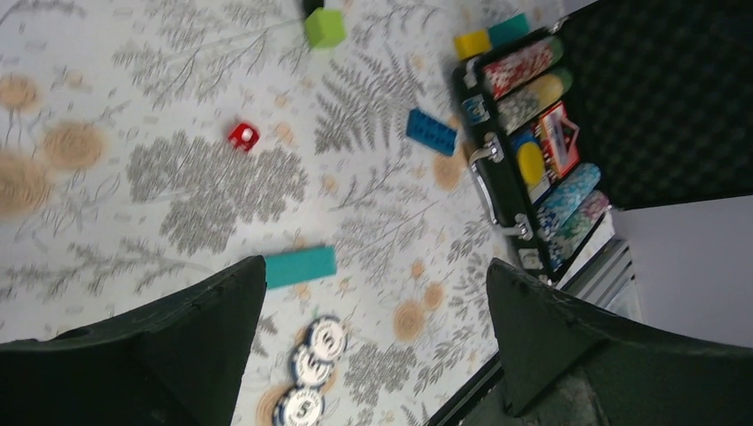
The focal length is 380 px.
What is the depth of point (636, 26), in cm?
47.7
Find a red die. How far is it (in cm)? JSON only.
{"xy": [244, 137], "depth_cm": 28.5}
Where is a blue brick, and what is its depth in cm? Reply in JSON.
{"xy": [427, 130], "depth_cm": 40.7}
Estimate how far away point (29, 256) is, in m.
0.222
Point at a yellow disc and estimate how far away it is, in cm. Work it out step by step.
Position in the image: (529, 153)
Edge pixels: (526, 143), (537, 183)
Span in the image = sqrt((537 - 526)^2 + (183 - 143)^2) = 41 px
Actual span ≈ 5.2 cm
Depth = focal length * actual span / span in the image = 380 * 5.2 / 41 = 48.2 cm
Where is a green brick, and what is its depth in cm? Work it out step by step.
Position in the image: (325, 27)
Edge pixels: (305, 27), (344, 27)
Span in the image = 344 - 305 = 39 px
Actual span ≈ 3.4 cm
Depth = focal length * actual span / span in the image = 380 * 3.4 / 39 = 33.1 cm
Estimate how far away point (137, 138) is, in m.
0.257
